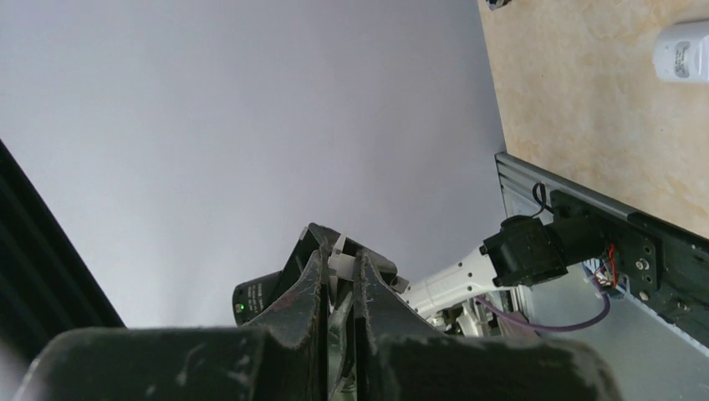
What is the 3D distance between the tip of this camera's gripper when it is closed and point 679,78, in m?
0.324

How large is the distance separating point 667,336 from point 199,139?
784 mm

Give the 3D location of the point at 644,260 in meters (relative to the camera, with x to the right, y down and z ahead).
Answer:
(0.333, 0.066, 0.411)

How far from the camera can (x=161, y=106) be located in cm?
67.9

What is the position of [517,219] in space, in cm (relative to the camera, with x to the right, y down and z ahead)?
(22.3, 2.2, 49.5)

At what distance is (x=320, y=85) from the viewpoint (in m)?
0.689

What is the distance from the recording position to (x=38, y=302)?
1792 mm

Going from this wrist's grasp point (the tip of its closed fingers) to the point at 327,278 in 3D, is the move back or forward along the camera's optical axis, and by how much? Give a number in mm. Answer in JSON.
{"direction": "back", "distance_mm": 43}

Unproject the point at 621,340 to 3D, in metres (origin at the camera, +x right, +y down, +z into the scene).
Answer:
(0.393, 0.202, 0.525)

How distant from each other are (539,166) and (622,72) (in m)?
0.250

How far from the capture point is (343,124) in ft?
2.349

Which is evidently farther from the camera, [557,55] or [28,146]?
[28,146]

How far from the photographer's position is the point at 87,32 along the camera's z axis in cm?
63.0

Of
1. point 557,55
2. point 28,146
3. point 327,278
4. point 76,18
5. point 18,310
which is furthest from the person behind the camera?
point 18,310

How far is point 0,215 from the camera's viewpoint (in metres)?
1.752

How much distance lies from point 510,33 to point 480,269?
1.187 ft

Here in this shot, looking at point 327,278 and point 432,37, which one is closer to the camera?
point 327,278

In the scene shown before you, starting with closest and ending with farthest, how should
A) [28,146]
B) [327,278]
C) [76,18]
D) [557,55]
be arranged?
[327,278]
[557,55]
[76,18]
[28,146]

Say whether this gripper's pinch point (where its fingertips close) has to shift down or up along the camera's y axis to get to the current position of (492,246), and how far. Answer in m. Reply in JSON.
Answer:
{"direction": "down", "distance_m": 0.037}

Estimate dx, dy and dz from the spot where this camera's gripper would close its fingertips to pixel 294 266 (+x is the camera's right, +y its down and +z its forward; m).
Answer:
(-0.037, 0.023, 0.097)

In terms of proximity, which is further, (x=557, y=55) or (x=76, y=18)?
(x=76, y=18)

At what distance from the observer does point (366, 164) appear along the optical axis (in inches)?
29.40

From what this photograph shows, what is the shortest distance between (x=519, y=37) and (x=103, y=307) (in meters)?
2.336

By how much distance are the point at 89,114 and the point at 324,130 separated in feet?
1.460

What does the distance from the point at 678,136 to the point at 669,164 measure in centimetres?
3.2

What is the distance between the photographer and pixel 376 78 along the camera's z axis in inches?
27.29

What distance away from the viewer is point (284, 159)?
72.9cm
